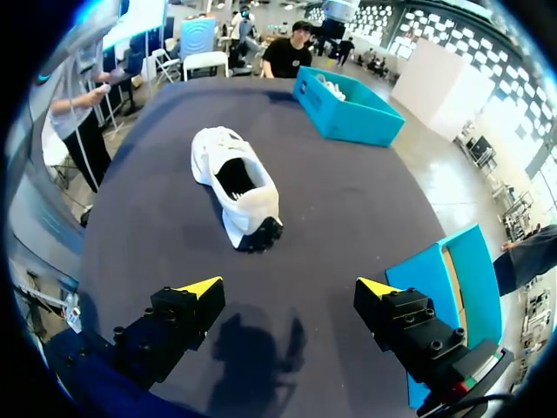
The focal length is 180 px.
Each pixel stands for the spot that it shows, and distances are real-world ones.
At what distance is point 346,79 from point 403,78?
589.5 cm

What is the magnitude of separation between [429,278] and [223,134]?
432 mm

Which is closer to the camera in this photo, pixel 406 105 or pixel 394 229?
pixel 394 229

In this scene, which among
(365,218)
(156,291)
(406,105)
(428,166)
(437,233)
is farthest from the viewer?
(406,105)

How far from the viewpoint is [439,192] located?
6.983 feet

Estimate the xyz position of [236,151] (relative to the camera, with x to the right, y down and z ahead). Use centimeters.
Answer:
(-8.1, -9.2, 25.3)

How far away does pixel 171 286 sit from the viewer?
231 millimetres

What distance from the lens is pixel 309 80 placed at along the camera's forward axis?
1.736 ft

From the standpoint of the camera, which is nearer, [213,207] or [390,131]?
[213,207]

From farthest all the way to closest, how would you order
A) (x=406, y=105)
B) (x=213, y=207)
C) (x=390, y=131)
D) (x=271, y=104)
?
(x=406, y=105), (x=271, y=104), (x=390, y=131), (x=213, y=207)

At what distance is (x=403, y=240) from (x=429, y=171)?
2.974m

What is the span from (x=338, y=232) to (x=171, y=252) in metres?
0.314

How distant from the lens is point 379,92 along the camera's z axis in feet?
13.485

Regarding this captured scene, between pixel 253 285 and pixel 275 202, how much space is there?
13.5 centimetres

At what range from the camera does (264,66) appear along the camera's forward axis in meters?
1.259

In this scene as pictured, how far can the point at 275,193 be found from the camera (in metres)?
0.237

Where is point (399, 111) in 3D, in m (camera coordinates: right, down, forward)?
(2.904, -2.725, 3.689)

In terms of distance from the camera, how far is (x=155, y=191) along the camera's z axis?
1.015 feet

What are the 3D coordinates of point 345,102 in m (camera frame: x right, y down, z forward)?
(0.149, -0.303, 0.414)

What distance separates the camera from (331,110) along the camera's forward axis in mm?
450

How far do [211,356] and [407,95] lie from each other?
6592 millimetres

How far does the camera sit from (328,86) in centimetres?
54.0

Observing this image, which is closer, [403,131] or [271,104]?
[271,104]
